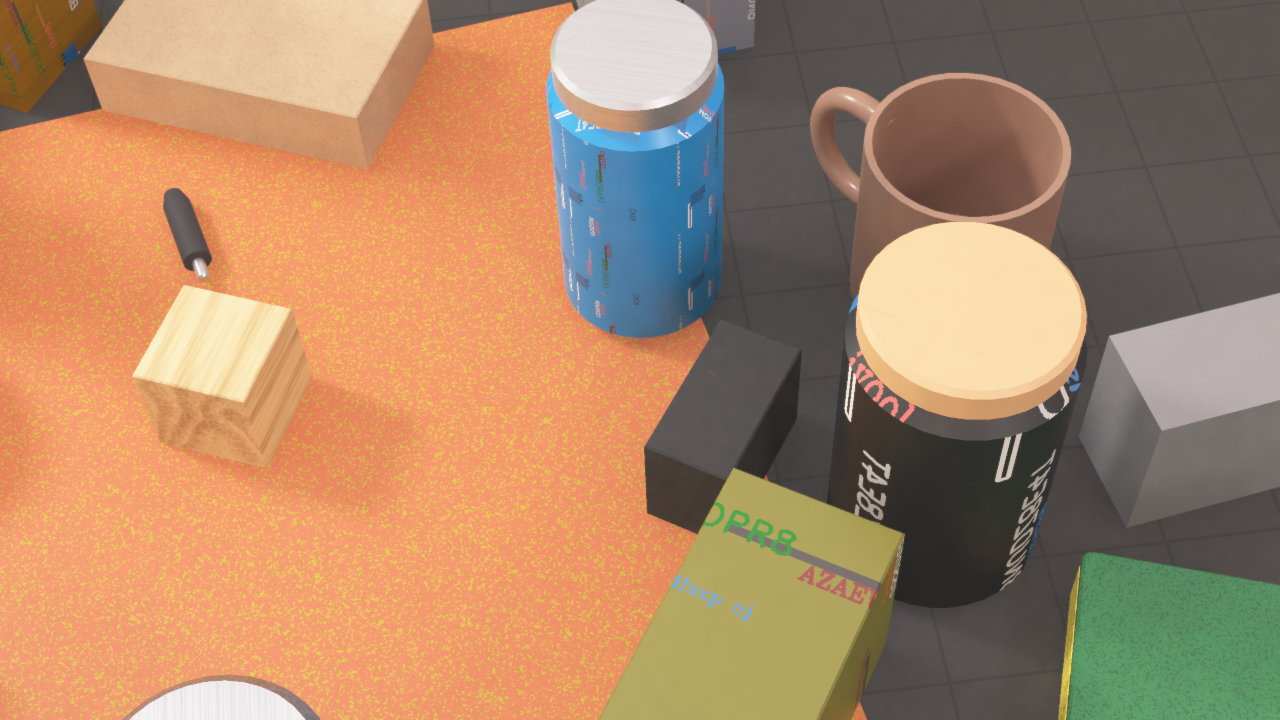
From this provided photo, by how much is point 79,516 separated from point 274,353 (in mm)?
100

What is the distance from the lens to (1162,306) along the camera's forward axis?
2.444 feet

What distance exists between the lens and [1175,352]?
2.132ft

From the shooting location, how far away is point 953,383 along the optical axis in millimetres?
558

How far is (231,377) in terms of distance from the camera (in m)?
0.677

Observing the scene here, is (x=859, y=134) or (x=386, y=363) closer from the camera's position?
(x=386, y=363)

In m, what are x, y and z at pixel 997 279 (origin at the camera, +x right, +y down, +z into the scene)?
(0.116, -0.026, 0.583)

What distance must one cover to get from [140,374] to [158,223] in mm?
127

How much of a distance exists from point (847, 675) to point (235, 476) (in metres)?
0.264

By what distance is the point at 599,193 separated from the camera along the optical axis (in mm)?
667

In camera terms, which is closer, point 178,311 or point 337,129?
point 178,311

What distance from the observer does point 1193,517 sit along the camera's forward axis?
0.684m

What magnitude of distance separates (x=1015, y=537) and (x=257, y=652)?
0.277 meters

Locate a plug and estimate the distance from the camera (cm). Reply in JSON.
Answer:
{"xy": [187, 233], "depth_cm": 76.5}

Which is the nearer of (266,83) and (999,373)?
(999,373)

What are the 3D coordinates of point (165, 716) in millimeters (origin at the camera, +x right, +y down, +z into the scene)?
(-138, 104, 525)

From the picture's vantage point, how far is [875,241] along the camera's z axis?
0.703 m

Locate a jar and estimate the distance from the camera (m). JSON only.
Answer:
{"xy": [638, 163], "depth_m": 0.650}

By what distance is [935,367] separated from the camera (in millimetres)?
562
